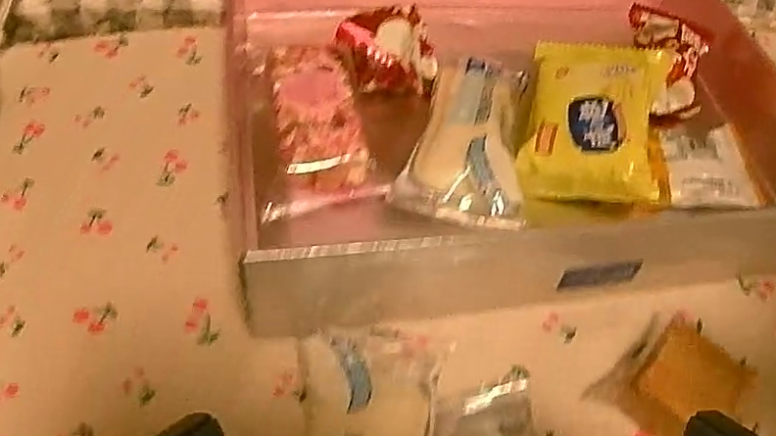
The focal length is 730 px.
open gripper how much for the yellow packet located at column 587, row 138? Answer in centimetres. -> Something like 5.0 centimetres.
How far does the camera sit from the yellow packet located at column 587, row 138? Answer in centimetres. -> Looks like 29.2 centimetres.
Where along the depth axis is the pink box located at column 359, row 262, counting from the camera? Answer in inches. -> It's roughly 8.9 inches from the lens.
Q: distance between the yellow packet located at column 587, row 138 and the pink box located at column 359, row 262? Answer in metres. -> It comes to 0.117 metres.
